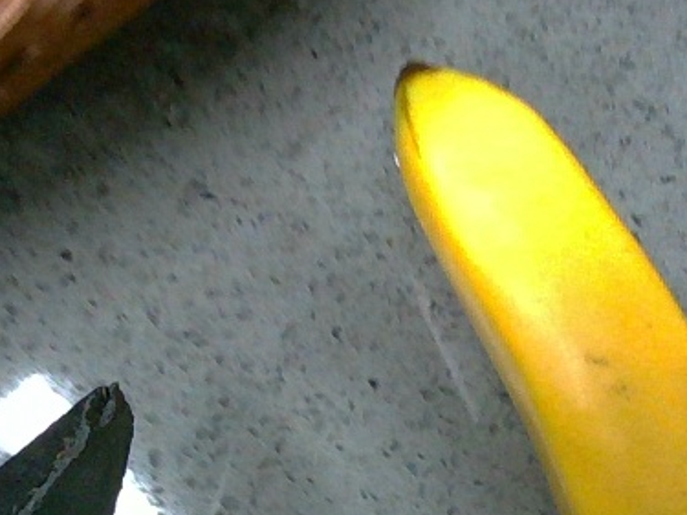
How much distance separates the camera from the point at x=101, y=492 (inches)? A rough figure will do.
Its depth is about 4 inches.
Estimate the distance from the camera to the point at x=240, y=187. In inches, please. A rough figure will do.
Its depth is about 7 inches.
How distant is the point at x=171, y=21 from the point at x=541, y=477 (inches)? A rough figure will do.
About 6 inches, straight-line.
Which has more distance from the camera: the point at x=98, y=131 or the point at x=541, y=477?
The point at x=98, y=131, I'd say.
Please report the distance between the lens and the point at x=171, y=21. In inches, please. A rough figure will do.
Estimated at 7 inches.
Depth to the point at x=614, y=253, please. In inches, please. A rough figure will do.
The point at x=614, y=253 sits about 5 inches away.
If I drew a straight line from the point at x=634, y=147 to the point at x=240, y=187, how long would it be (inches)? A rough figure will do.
approx 4 inches
